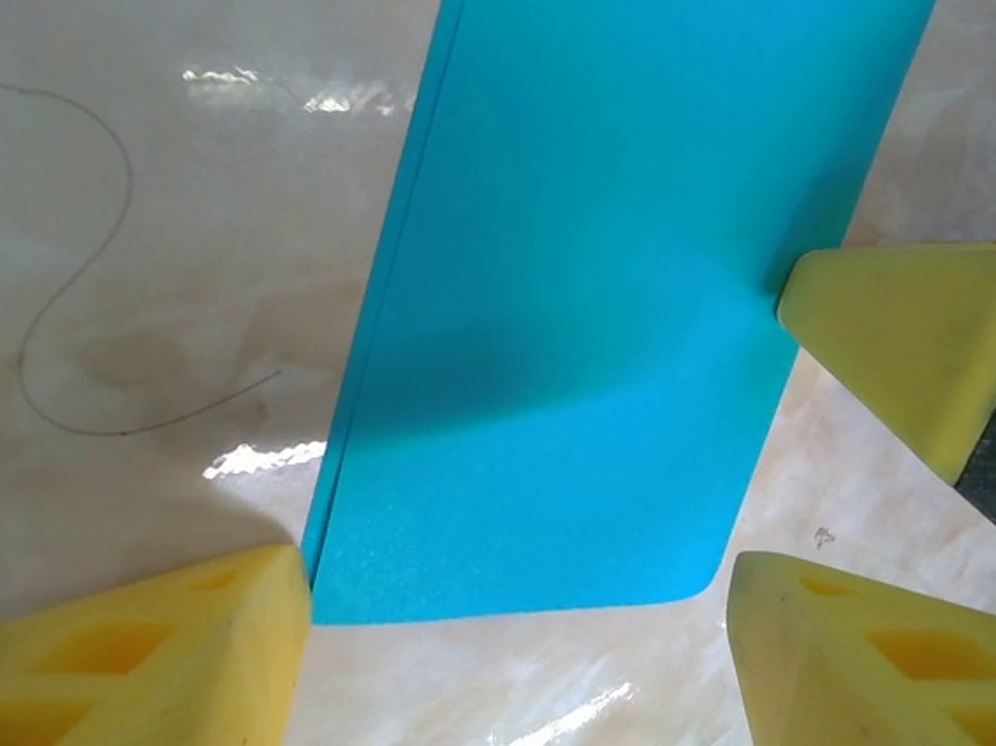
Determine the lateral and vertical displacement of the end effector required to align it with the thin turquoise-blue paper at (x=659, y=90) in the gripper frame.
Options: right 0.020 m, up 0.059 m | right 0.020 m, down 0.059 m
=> right 0.020 m, up 0.059 m
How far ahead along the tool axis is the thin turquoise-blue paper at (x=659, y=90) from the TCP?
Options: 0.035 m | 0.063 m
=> 0.035 m
